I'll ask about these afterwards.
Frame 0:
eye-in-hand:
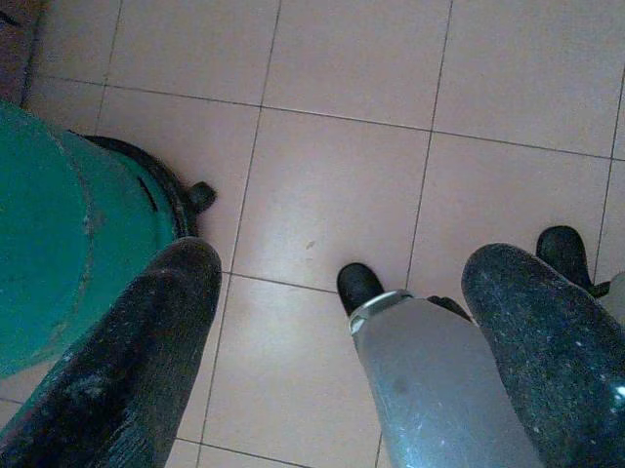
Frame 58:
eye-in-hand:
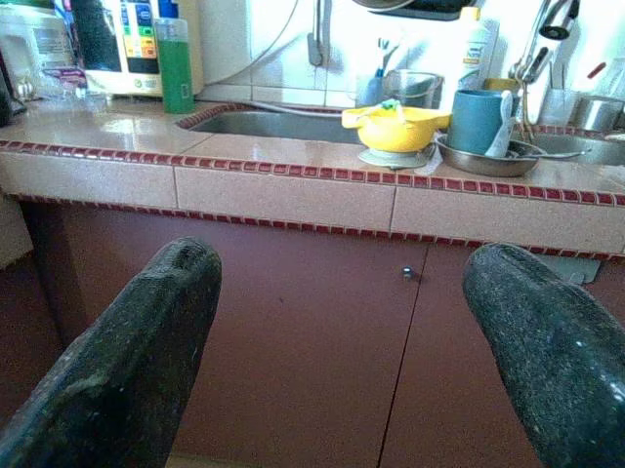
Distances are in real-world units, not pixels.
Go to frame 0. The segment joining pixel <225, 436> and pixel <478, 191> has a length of 58 centimeters.
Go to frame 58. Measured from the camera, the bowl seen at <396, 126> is 49 centimeters away.
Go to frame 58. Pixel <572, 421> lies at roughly 6 centimeters from the camera.
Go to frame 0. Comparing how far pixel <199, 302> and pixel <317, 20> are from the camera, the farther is pixel <317, 20>.
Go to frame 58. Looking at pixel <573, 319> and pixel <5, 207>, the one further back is pixel <5, 207>.
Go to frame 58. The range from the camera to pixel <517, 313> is 8 centimeters.
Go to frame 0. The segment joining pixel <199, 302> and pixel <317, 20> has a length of 67 centimeters.
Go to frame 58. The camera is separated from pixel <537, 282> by 8 centimeters.
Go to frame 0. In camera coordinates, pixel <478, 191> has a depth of 63 centimeters.
